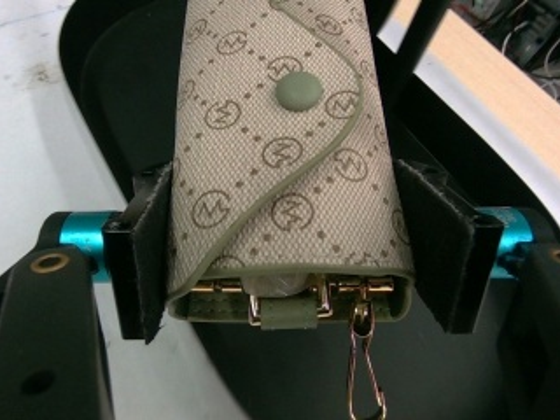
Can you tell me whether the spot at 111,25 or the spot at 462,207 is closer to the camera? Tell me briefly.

The spot at 462,207, by the look of it.

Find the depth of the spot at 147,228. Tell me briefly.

Estimated at 77 mm.

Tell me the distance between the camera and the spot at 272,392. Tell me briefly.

147 mm, roughly.

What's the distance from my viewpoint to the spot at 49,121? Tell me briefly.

About 193 mm.

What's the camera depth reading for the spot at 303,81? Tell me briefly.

That's 89 mm.

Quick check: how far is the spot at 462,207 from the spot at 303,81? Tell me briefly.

About 44 mm apart.

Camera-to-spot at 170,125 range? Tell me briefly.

It's roughly 201 mm from the lens.

